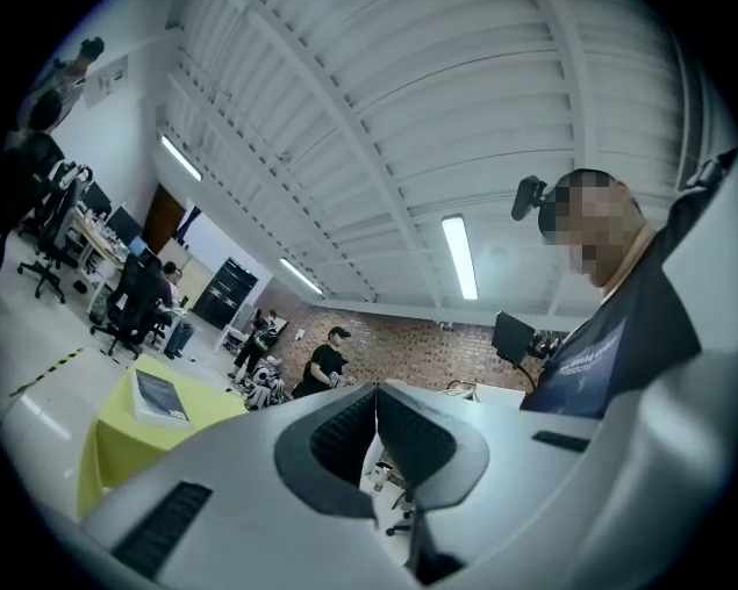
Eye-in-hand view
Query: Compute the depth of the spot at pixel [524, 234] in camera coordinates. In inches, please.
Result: around 55.8 in
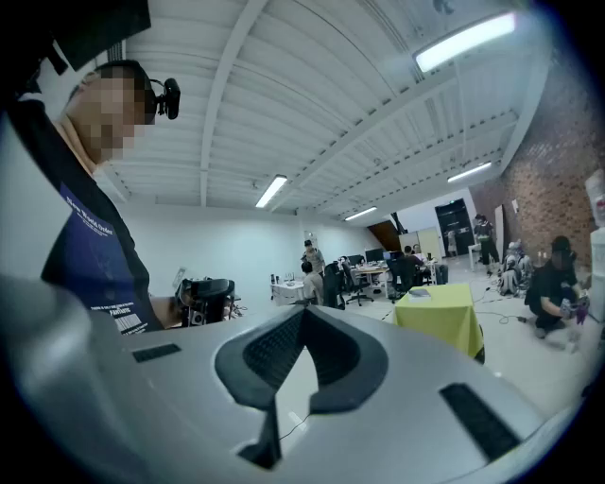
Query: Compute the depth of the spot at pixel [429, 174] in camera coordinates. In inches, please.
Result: around 115.4 in
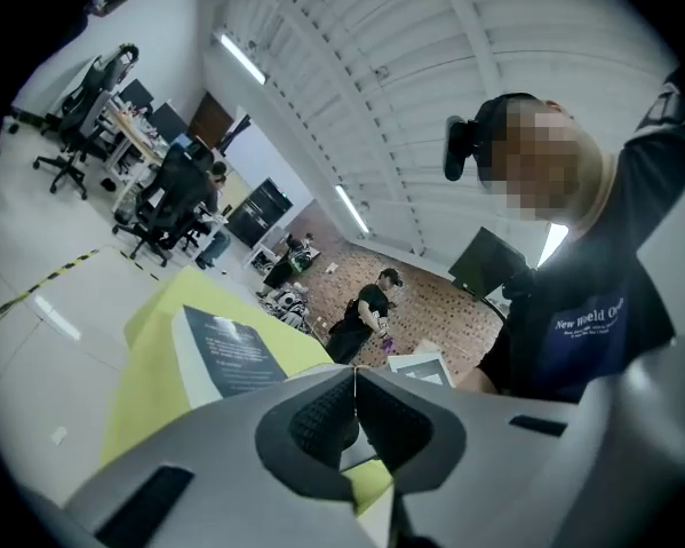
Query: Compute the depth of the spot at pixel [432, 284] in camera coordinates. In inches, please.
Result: around 111.9 in
